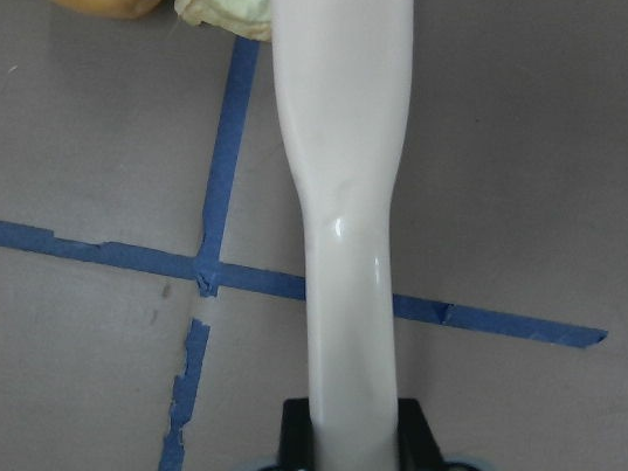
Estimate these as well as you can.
Q: What's the camera depth reading for point (21, 437)?
A. 9 inches
B. 6 inches
A: A
Q: If I'm looking through this camera, how far away is point (180, 42)?
A. 4 inches
B. 9 inches
A: B
Q: Say which is more distant from the camera: point (131, 350) or point (291, 69).
A. point (131, 350)
B. point (291, 69)
A: A
Q: What's the camera depth reading for point (528, 27)?
A. 9 inches
B. 19 inches
A: A
